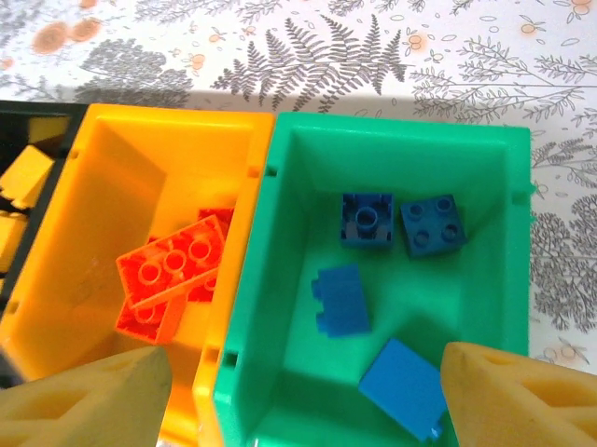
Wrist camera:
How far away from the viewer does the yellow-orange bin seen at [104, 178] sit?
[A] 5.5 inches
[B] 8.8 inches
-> B
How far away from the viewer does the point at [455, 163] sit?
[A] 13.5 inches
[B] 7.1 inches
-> B
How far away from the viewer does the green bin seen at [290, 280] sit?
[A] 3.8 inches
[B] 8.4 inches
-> B
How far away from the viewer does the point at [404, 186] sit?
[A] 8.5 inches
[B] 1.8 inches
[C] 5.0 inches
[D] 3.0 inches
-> A
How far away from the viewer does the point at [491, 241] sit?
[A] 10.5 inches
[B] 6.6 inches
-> B
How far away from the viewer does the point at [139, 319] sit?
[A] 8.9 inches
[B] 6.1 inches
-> A
